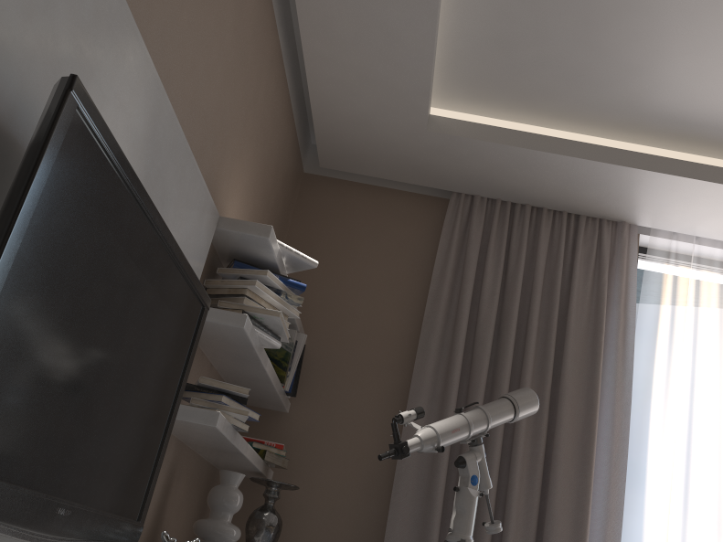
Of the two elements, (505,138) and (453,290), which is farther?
(453,290)

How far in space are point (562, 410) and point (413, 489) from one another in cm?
77

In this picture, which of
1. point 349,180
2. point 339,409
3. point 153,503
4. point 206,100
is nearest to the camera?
point 206,100

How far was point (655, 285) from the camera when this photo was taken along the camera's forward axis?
13.1 ft

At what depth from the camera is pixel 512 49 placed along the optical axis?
3.33 meters

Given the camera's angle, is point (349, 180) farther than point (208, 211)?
Yes

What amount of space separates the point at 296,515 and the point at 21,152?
260 cm

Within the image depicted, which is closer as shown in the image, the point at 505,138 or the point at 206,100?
the point at 206,100

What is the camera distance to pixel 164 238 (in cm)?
189

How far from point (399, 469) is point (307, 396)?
581mm

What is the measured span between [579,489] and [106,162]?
2.73 metres

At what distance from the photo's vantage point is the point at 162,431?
2163 mm

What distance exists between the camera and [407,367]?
396 cm

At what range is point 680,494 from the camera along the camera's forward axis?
12.1 ft

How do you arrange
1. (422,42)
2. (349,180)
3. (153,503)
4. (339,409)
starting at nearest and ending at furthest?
(153,503) < (422,42) < (339,409) < (349,180)

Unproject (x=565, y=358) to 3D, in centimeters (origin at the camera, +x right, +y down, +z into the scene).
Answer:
(97, 42, 378)

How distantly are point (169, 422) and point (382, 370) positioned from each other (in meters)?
1.86

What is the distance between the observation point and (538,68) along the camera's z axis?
11.1 ft

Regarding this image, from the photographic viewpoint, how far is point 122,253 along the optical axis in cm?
168

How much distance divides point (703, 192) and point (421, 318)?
149 cm

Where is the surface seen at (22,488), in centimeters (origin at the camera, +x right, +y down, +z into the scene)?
(-58, 37, 144)

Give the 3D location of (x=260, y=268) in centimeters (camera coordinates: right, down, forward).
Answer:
(-37, -1, 300)

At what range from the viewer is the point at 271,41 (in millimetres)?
3203
